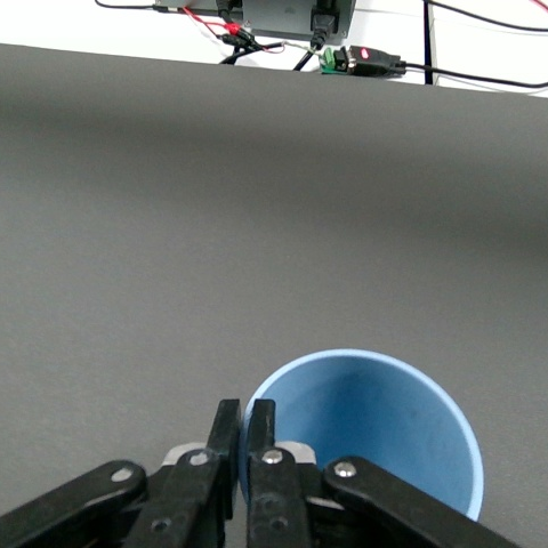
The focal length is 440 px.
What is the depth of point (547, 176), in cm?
36.3
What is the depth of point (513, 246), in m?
0.324
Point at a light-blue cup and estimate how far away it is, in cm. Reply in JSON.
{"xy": [365, 404], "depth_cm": 17.9}
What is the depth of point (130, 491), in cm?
10.7
